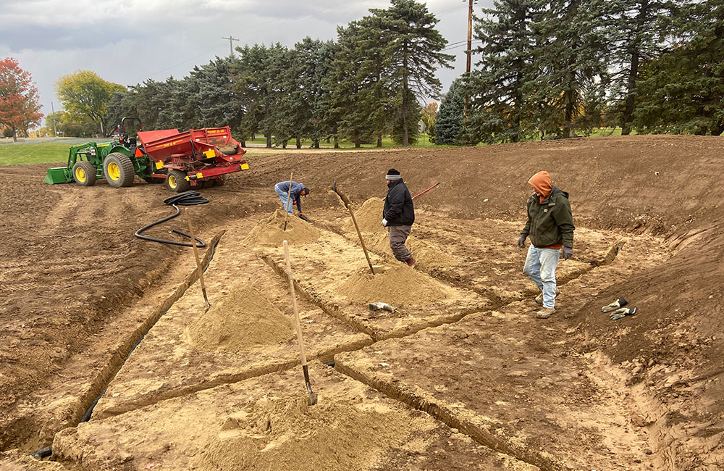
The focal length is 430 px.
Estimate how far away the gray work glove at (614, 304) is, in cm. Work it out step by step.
Endpoints: (602, 312), (625, 299)
Physical size ~ 29.7 cm
Size in the image = sqrt((625 - 602)**2 + (312 - 299)**2) = 26 px
Depth = focal length * physical size / size in the image = 430 * 29.7 / 26 = 491.2 cm
